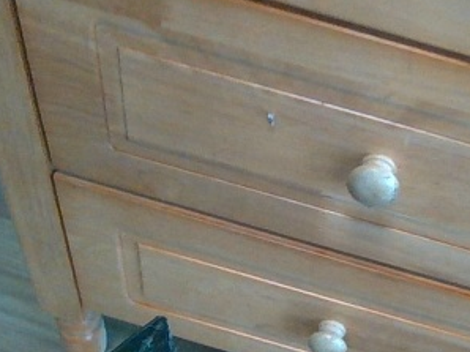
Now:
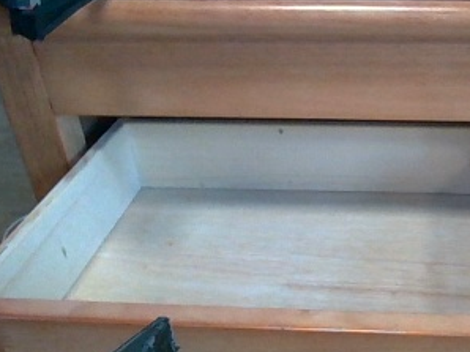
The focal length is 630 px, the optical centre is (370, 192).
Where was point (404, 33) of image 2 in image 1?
out of view
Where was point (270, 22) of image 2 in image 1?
out of view
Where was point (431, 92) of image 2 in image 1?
out of view
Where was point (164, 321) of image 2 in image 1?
on the gripper
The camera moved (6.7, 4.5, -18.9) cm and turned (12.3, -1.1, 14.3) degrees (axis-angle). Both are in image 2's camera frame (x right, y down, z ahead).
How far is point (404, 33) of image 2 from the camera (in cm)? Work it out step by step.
Same point in image 1: out of view, so can't triangulate
Estimated depth ~ 41.3 cm
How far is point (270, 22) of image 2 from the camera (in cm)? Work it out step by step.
Same point in image 1: out of view, so can't triangulate
Estimated depth ~ 41.3 cm
